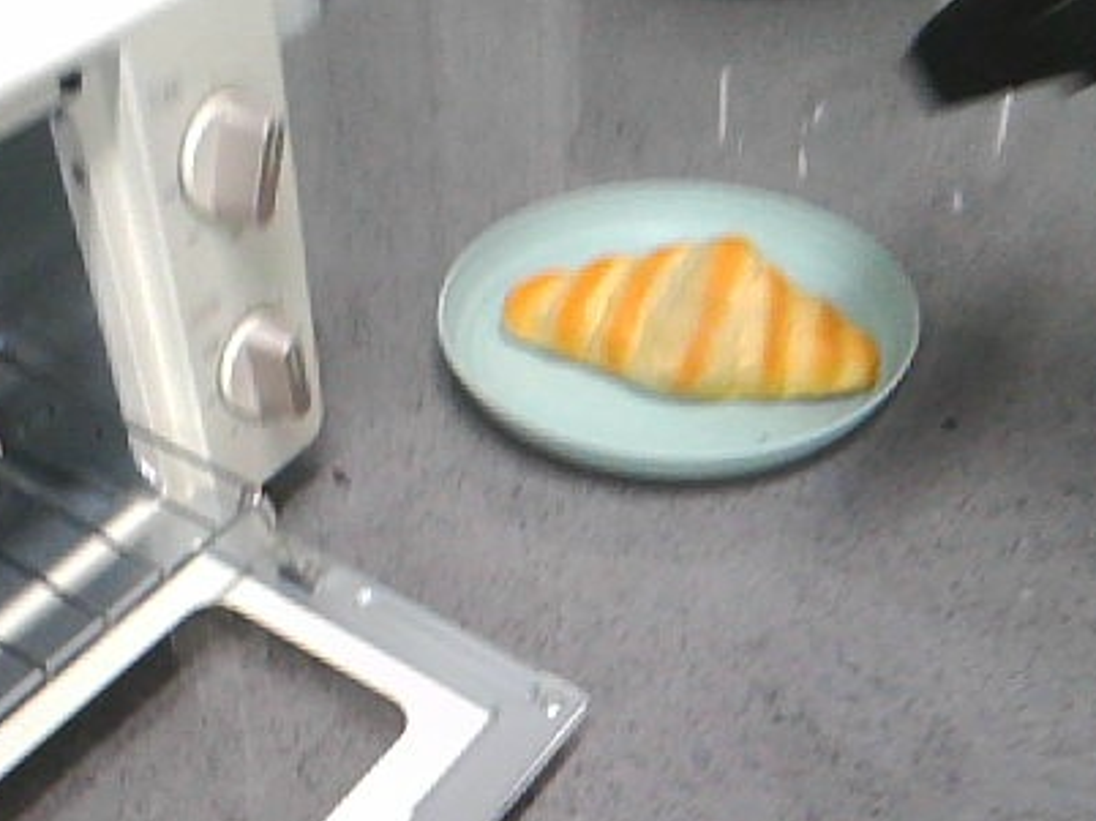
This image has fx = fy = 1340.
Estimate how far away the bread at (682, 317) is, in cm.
56.3
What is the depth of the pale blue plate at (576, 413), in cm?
55.9
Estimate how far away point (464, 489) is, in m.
0.53
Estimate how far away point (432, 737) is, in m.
0.40
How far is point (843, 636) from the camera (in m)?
0.47
